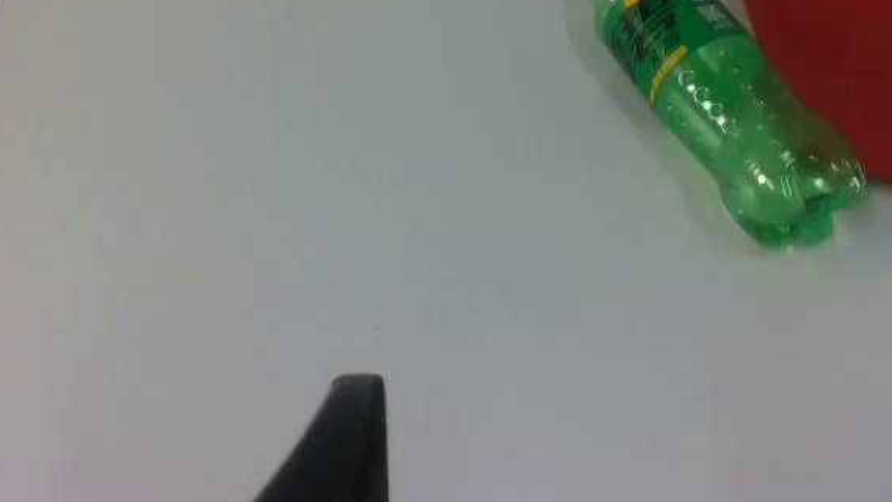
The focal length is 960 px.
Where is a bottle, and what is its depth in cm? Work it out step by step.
Position in the image: (783, 167)
Opposite edges: (660, 115), (750, 35)
Span in the image = sqrt((750 - 660)^2 + (115 - 35)^2) = 120 px
True span: about 5.9 cm
Distance from the camera = focal length * true span / span in the image = 960 * 5.9 / 120 = 47.2 cm
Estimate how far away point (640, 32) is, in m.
0.51
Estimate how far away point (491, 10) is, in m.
0.59
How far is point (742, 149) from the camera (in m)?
0.47
